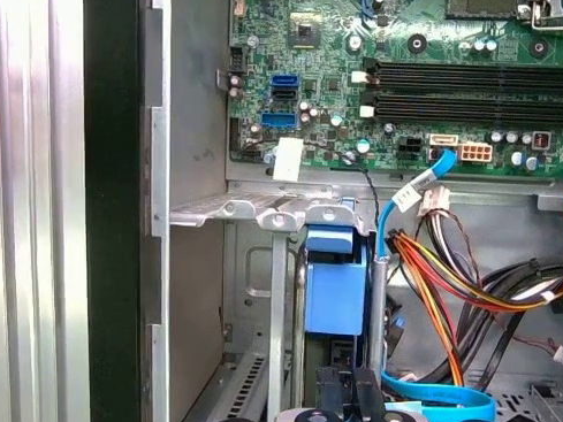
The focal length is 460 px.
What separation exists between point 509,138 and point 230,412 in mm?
229

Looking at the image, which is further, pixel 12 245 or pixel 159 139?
pixel 12 245

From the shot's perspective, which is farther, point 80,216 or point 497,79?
point 80,216

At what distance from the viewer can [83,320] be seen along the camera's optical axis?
36.4cm

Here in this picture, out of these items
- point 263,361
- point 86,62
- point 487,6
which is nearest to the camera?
point 86,62

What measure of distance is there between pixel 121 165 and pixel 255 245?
7.15 inches

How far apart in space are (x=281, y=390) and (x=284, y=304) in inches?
1.38

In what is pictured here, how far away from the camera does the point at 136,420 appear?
166 mm

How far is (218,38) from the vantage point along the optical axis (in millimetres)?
284

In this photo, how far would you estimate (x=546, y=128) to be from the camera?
0.899ft

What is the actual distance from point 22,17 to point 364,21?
0.247 meters

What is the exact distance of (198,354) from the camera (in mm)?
269

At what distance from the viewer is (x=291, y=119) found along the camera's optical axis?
297 millimetres

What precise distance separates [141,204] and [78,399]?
11.30 inches

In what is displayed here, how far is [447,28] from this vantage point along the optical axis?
0.279 meters

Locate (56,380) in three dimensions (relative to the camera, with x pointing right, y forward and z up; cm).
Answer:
(-17.8, 37.2, -13.5)

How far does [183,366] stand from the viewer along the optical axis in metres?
0.243

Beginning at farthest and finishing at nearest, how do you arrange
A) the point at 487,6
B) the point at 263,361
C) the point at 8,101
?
the point at 8,101, the point at 263,361, the point at 487,6

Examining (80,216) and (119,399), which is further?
(80,216)

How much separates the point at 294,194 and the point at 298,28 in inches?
4.29

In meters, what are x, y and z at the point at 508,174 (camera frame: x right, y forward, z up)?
(0.146, 0.283, 0.024)

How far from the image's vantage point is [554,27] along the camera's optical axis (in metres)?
0.265

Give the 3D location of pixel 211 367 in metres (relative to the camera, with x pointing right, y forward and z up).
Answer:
(-0.045, 0.295, -0.100)
